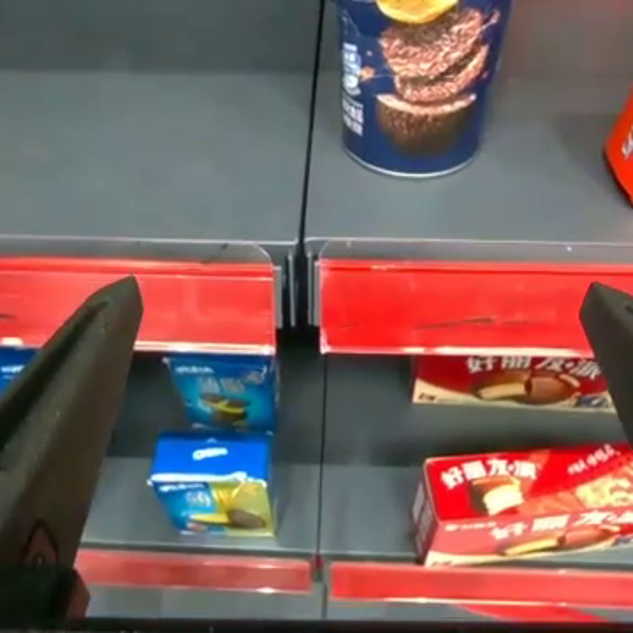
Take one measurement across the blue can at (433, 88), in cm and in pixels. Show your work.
Actual size ~ 6.4 cm
Edges: (341, 88), (491, 88)
Size in pixels = 491 - 341 = 150 px
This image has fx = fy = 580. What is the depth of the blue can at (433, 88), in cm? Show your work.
Distance from the camera = focal length * actual size / size in pixels = 580 * 6.4 / 150 = 24.7 cm
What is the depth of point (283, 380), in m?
0.64
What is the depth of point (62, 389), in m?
0.09
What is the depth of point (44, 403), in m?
0.09
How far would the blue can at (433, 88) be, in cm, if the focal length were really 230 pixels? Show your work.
Distance from the camera = focal length * actual size / size in pixels = 230 * 6.4 / 150 = 9.8 cm
